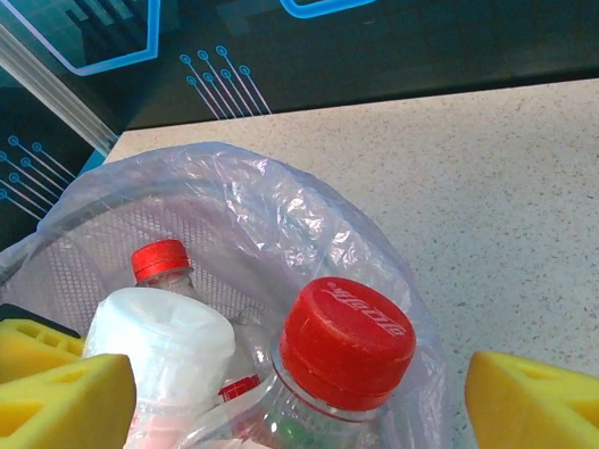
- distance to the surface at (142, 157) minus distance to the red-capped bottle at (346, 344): 0.113 m
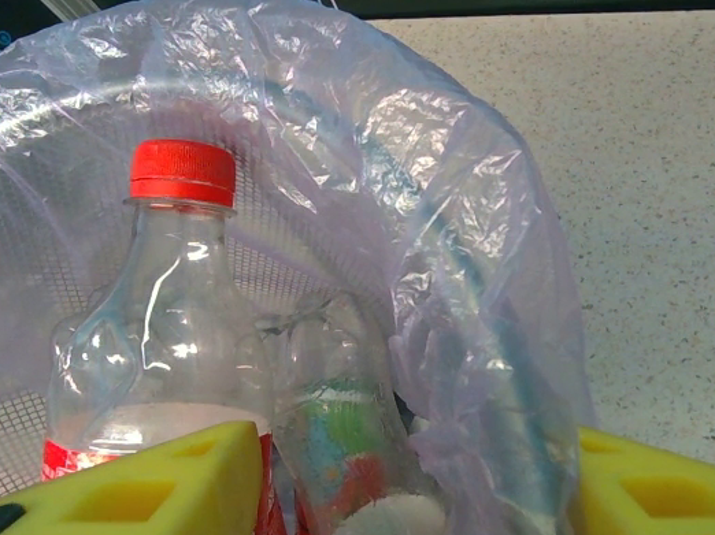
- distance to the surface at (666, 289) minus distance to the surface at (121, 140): 0.171 m
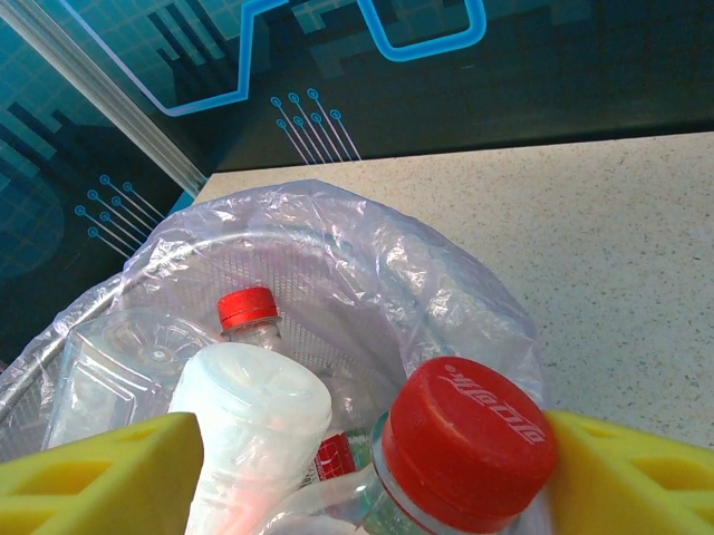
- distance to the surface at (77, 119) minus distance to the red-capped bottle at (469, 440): 0.679 m
